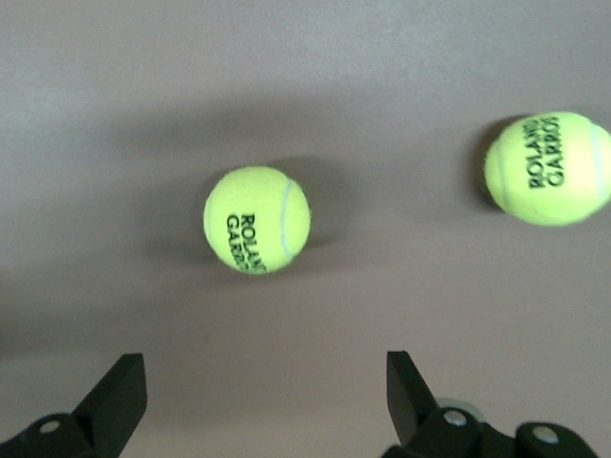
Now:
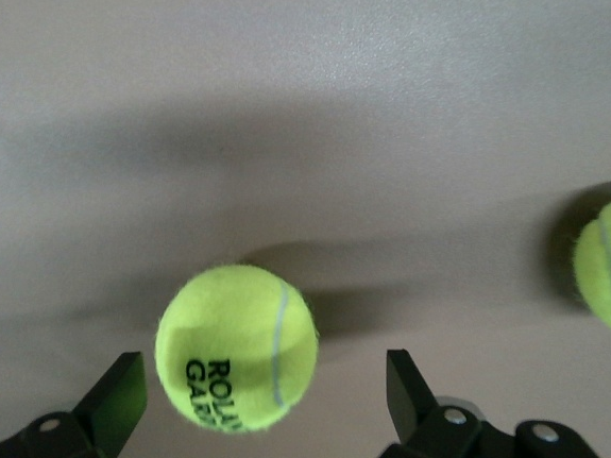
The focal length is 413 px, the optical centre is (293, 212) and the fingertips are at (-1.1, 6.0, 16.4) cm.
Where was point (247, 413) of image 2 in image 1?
[264, 252]
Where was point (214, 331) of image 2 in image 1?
[244, 199]
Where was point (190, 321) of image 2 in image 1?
[228, 194]
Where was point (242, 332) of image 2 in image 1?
[262, 199]
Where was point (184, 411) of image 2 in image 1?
[224, 255]
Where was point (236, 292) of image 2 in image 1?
[258, 178]
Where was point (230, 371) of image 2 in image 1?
[254, 221]
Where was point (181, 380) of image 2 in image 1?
[223, 229]
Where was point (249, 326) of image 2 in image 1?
[266, 196]
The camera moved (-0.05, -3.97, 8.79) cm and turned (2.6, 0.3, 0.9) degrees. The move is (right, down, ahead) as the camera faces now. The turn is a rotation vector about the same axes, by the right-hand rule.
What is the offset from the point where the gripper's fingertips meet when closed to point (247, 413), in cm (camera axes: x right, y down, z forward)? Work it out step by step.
Same point in image 1: (264, 252)
Lens distortion: small
With the camera's turn undone = (264, 252) rotated by (-2.6, -0.3, -0.9) degrees = (262, 272)
Shift in y = 272 - 413 = -141 px
Pixels from centre = 272 - 212 = 60 px
Depth = (focal length · move down - pixels from centre · move ahead) / shift = (413 · (-3.97) - 60 · 8.79) / (-141) = (-1639.61 - 527.4) / (-141) = -2167.01 / (-141) = 15.4 cm
Right of the camera = (x - centre x) · depth / focal length = (247 - 293) · 15.4 / 413 = -1.7 cm
Down from the camera = (y - centre y) · depth / focal length = (413 - 212) · 15.4 / 413 = 7.5 cm
Offset = (right, down, depth) - fingertips = (-1.7, 7.5, 15.4) - (-1.1, 6.0, 16.4) = (-0.6, 1.5, -1.0) cm
Between the fingers? maybe
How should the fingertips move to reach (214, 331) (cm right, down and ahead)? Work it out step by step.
Same point in image 1: (244, 199)
Lens distortion: small
With the camera's turn undone = (244, 199) rotated by (-2.6, -0.3, -0.9) degrees = (242, 219)
Shift in y = 219 - 331 = -112 px
Pixels from centre = 219 - 212 = 7 px
Depth = (focal length · move down - pixels from centre · move ahead) / shift = (413 · (-3.97) - 7 · 8.79) / (-112) = (-1639.61 - 61.53) / (-112) = -1701.14 / (-112) = 15.2 cm
Right of the camera = (x - centre x) · depth / focal length = (214 - 293) · 15.2 / 413 = -2.9 cm
Down from the camera = (y - centre y) · depth / focal length = (331 - 212) · 15.2 / 413 = 4.4 cm
Offset = (right, down, depth) - fingertips = (-2.9, 4.4, 15.2) - (-1.1, 6.0, 16.4) = (-1.8, -1.6, -1.2) cm
Between the fingers? maybe
